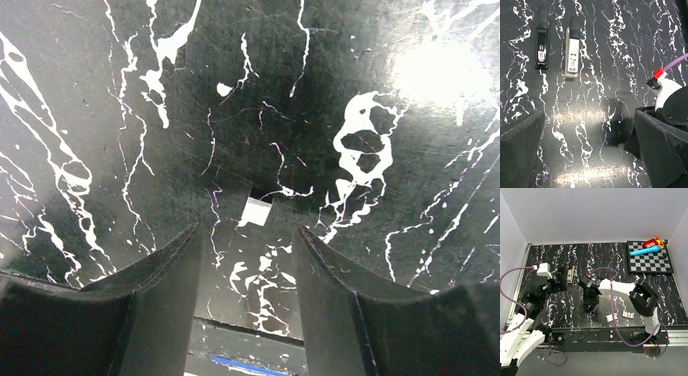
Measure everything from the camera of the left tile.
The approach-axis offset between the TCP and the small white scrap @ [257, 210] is 12 millimetres.
